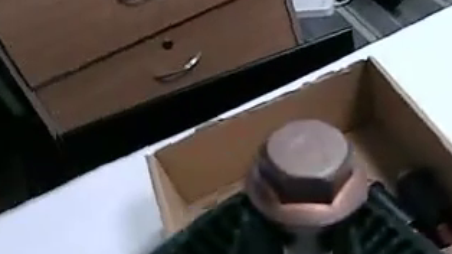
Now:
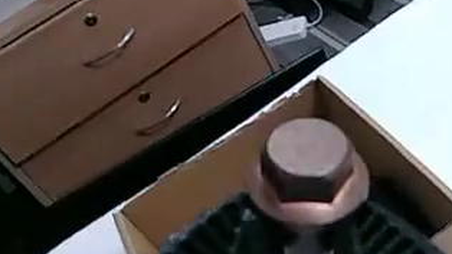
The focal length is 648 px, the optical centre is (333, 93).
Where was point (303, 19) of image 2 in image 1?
out of view
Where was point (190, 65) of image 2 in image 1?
[218, 21]
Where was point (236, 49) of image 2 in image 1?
[265, 14]
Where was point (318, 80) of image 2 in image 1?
[369, 59]
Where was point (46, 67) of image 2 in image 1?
out of view
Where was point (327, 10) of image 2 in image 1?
out of view
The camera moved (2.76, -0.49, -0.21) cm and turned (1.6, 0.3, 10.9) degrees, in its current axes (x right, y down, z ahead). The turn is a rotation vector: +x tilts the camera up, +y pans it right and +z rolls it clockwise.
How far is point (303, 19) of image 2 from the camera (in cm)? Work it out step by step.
Match in image 1: out of view, so can't triangulate
Depth by eye ≈ 191.2 cm
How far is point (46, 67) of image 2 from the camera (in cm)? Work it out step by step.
Match in image 1: out of view, so can't triangulate
Depth by eye ≈ 112.0 cm
